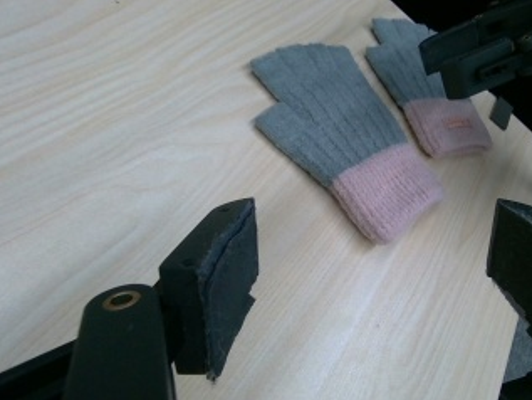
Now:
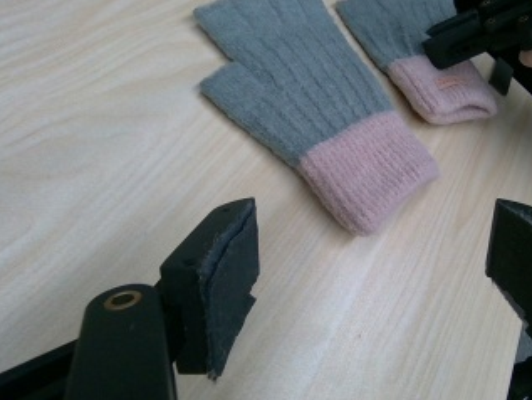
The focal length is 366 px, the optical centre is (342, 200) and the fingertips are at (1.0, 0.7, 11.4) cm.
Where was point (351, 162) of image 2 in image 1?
[373, 185]
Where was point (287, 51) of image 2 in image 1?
[322, 93]
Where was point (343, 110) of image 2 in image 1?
[366, 142]
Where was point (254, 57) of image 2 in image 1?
[296, 99]
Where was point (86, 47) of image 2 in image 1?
[171, 91]
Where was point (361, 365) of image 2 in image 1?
[379, 349]
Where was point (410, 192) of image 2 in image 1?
[421, 210]
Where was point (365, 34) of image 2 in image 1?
[388, 76]
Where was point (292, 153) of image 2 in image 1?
[327, 176]
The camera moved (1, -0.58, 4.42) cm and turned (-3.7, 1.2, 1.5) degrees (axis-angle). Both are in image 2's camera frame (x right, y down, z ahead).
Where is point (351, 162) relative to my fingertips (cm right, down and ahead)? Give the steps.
Same point in image 1: (373, 185)
Lens distortion: small
With the camera's turn undone = (373, 185) rotated by (3.7, -1.2, -1.5) degrees = (365, 161)
Disparity in x = 365 - 351 = 14 px
Pixels from centre = 365 - 342 = 23 px
Depth = (focal length * move right - pixels from centre * move ahead) / disparity = (366 * 1 - 23 * 4.42) / 14 = (366 - 101.66) / 14 = 264.34 / 14 = 18.9 cm
Right of the camera = (x - centre x) * depth / focal length = (351 - 342) * 18.9 / 366 = 0.5 cm
Down from the camera = (y - centre y) * depth / focal length = (162 - 200) * 18.9 / 366 = -2.0 cm
Offset = (right, down, depth) - fingertips = (0.5, -2.0, 18.9) - (1.0, 0.7, 11.4) = (-0.5, -2.7, 7.5) cm
Between the fingers? no
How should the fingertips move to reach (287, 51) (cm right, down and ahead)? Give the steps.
Same point in image 1: (322, 93)
Lens distortion: small
With the camera's turn undone = (322, 93) rotated by (3.7, -1.2, -1.5) degrees = (311, 67)
Disparity in x = 311 - 287 = 24 px
Pixels from centre = 311 - 342 = -31 px
Depth = (focal length * move right - pixels from centre * move ahead) / disparity = (366 * 1 - (-31) * 4.42) / 24 = (366 - (-137.02)) / 24 = 503.02 / 24 = 21.0 cm
Right of the camera = (x - centre x) * depth / focal length = (287 - 342) * 21.0 / 366 = -3.2 cm
Down from the camera = (y - centre y) * depth / focal length = (51 - 200) * 21.0 / 366 = -8.5 cm
Offset = (right, down, depth) - fingertips = (-3.2, -8.5, 21.0) - (1.0, 0.7, 11.4) = (-4.2, -9.2, 9.6) cm
Between the fingers? no
